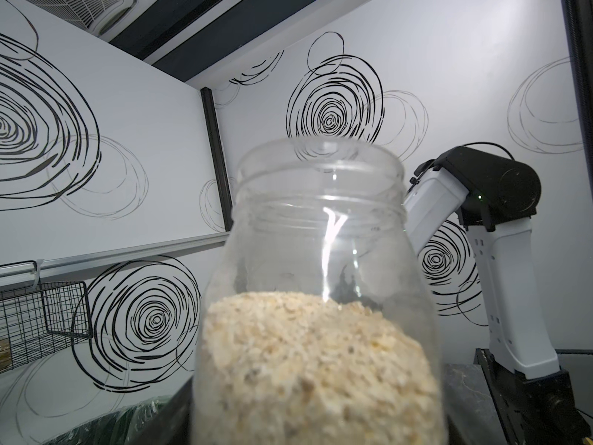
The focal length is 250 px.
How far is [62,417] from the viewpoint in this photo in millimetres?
512

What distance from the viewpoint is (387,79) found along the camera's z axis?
0.680 meters

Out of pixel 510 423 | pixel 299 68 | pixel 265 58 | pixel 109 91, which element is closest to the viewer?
pixel 510 423

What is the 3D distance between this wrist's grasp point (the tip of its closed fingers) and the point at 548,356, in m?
0.400

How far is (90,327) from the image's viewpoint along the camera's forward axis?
57.2 centimetres

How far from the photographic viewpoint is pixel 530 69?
536mm

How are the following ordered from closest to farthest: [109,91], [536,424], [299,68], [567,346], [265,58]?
[536,424] < [567,346] < [109,91] < [299,68] < [265,58]

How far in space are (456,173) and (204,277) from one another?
2.532ft

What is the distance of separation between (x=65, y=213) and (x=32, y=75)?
0.894 ft

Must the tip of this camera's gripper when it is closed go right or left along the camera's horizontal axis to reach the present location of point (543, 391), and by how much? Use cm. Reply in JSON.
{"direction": "right", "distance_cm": 31.0}

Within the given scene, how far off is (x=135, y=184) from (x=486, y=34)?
95.4cm

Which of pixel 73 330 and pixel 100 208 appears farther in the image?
pixel 100 208

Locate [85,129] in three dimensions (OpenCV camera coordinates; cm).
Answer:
(-49.3, -20.4, 61.9)

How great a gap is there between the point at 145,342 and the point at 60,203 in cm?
35.8

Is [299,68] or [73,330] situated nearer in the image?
[73,330]

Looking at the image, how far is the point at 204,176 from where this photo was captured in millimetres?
911

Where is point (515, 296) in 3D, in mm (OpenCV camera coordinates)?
(291, 91, 309)

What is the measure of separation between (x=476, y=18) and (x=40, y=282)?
42.12 inches

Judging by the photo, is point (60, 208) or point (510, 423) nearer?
point (510, 423)

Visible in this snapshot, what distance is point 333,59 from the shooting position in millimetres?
745

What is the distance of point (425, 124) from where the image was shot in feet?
2.108

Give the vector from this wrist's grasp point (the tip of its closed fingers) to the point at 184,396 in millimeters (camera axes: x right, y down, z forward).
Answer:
(-40, -2, -18)

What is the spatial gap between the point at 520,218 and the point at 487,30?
528mm

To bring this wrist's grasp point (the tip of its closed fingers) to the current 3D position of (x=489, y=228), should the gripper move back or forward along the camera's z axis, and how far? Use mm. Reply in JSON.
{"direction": "forward", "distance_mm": 214}

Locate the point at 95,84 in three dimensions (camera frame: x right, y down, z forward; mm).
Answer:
(-495, -320, 653)

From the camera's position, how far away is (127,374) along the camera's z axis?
0.616 m

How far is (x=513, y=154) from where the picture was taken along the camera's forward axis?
0.561 m
